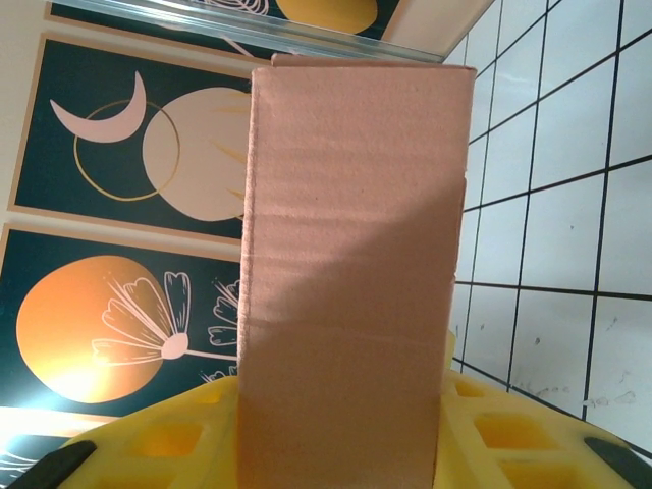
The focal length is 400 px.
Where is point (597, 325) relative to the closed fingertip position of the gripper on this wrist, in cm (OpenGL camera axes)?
(20.9, -2.5, -21.6)

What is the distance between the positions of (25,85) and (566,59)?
845 mm

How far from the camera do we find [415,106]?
7.4cm

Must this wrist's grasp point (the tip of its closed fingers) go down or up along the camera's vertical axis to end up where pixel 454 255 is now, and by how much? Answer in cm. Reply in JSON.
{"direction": "up", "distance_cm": 3.3}

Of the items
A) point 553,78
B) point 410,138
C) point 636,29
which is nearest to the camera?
point 410,138

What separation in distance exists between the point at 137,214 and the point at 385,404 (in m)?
0.754

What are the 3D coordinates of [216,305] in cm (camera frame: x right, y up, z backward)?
(-20.4, -10.5, -75.1)

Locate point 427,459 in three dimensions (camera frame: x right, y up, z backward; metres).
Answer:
(0.020, -0.041, -0.078)

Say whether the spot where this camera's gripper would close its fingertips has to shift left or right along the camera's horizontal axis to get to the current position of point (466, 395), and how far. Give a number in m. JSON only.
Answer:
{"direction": "right", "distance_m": 0.025}

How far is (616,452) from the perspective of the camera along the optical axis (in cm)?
5.8

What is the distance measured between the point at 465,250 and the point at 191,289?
1.601 feet

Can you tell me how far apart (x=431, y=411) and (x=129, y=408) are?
2.636 ft

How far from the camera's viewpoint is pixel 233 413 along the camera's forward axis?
73 millimetres

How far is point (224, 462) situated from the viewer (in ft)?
0.217

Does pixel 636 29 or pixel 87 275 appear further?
pixel 87 275

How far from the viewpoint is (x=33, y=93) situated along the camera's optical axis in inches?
28.17

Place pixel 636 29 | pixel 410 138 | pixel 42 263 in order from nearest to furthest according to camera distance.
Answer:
pixel 410 138 < pixel 636 29 < pixel 42 263

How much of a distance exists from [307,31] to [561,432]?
82.5cm

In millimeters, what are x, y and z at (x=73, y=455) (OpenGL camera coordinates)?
(-39, -32, -61)

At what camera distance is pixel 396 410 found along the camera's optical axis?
0.257 feet

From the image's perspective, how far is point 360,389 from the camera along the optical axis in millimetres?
79

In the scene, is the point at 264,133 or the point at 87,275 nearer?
the point at 264,133

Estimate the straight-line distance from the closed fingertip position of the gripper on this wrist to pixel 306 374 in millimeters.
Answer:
17

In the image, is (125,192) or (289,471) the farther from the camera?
(125,192)

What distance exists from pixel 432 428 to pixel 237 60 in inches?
32.24

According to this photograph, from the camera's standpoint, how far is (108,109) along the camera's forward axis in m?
0.733

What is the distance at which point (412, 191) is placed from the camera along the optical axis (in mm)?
75
